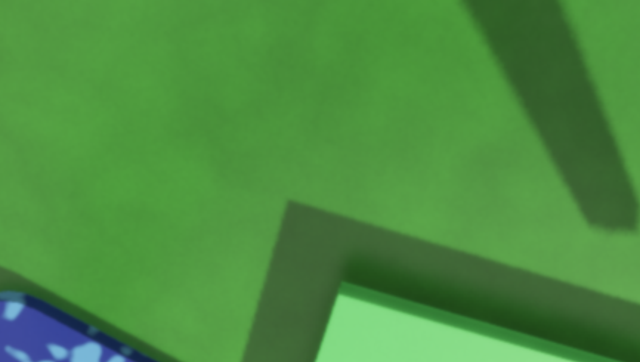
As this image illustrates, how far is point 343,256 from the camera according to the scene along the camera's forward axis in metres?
0.150

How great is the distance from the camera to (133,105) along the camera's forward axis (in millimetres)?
144

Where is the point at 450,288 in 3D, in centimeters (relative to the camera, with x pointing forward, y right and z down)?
(15.0, 2.0, 1.7)

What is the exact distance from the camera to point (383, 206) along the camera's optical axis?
0.145 m

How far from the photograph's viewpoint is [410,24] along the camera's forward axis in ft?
0.436

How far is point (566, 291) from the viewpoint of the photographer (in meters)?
0.148

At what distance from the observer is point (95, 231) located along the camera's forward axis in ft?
0.504

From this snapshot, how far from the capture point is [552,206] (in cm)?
14.2

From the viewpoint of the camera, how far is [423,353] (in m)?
0.148

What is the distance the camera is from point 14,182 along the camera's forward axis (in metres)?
0.152
